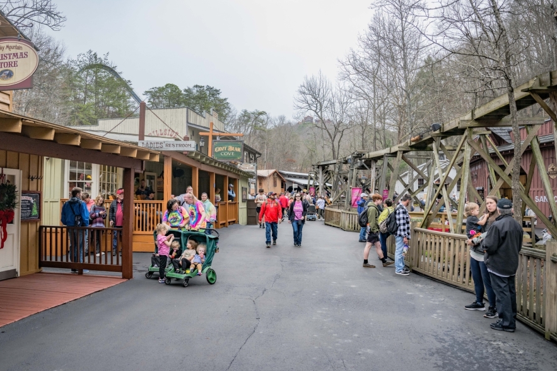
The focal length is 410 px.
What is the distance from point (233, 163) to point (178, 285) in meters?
19.7

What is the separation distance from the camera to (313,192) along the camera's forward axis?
36.7 m

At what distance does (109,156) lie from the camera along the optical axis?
299 inches

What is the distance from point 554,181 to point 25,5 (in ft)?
68.9

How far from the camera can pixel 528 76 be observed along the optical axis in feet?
61.1

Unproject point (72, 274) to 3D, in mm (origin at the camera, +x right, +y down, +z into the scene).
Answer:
(-4395, 1907, 8685)

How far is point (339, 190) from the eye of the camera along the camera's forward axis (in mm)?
29025

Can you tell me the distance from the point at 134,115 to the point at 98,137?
28.0m

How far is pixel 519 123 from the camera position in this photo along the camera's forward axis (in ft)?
26.8

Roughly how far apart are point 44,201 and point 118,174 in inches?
218

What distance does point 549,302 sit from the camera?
198 inches

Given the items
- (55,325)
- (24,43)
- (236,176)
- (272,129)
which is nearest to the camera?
(55,325)

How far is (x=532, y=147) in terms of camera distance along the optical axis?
322 inches

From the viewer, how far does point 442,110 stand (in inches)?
1083

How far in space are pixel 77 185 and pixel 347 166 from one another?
23.8 meters

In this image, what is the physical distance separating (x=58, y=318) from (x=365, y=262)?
6.80 metres

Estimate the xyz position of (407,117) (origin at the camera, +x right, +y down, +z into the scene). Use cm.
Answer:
(845, -444, 2723)

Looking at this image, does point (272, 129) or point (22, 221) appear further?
point (272, 129)

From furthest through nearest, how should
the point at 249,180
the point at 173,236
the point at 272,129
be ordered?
1. the point at 272,129
2. the point at 249,180
3. the point at 173,236

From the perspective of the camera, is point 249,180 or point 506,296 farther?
point 249,180

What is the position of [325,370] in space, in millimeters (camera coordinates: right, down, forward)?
(464, 1823, 4076)

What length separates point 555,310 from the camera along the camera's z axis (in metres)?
4.97

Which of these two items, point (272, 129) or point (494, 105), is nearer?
point (494, 105)
